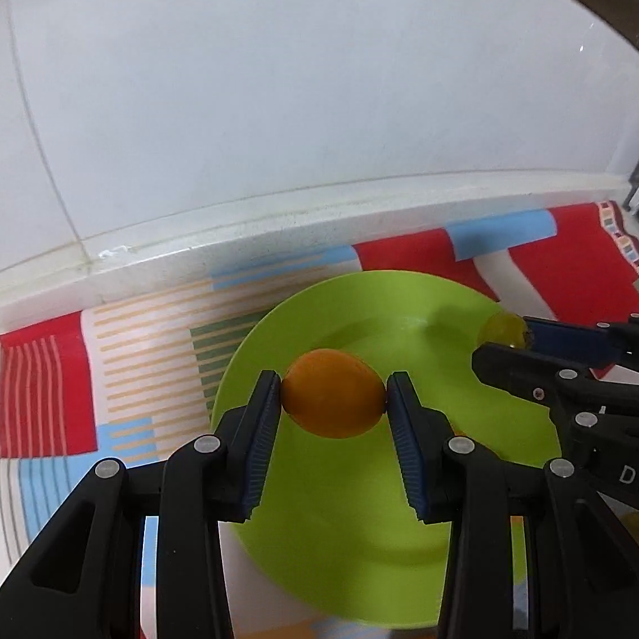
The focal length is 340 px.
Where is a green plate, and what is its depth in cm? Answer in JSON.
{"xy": [332, 531], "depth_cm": 14.1}
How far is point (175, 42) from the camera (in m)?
0.120
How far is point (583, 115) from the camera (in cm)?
25.4
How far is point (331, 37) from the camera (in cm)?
14.7
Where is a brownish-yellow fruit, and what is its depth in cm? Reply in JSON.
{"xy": [332, 394], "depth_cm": 10.6}
